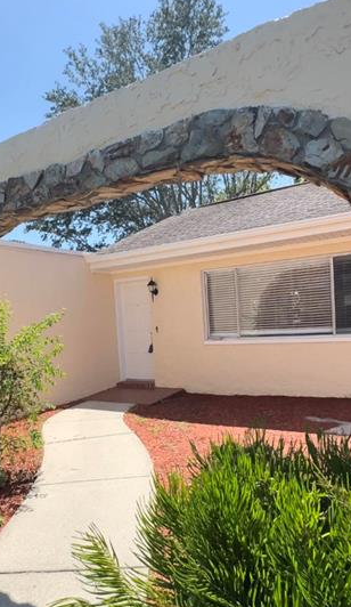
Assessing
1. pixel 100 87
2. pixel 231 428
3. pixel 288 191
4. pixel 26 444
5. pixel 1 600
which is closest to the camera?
pixel 1 600

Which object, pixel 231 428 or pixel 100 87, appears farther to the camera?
pixel 100 87

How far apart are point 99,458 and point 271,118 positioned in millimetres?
4773

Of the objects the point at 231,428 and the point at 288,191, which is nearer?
the point at 231,428

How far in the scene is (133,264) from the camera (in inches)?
411

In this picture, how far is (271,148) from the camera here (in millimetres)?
2910

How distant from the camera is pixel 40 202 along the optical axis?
3.97 meters

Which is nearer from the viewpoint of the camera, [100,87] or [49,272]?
[49,272]

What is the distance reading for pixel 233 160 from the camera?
3116 millimetres

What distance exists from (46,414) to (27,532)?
191 inches

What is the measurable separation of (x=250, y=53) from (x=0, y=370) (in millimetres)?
3861

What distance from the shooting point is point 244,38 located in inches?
122

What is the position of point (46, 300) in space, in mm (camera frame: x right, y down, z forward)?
(-2649, -47, 9572)

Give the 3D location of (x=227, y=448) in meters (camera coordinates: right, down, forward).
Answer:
(0.27, 0.76, 2.41)

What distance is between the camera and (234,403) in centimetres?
899

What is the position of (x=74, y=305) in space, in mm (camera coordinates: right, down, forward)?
(-2226, 50, 10321)

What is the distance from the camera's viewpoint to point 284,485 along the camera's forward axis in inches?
75.1

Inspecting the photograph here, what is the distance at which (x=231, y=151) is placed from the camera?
307cm

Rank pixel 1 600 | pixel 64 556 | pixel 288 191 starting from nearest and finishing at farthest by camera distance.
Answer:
1. pixel 1 600
2. pixel 64 556
3. pixel 288 191

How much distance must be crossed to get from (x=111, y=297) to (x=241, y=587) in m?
10.1

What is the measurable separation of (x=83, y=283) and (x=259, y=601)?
9.56 m

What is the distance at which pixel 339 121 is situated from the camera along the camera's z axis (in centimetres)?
272

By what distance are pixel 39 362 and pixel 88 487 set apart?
154cm
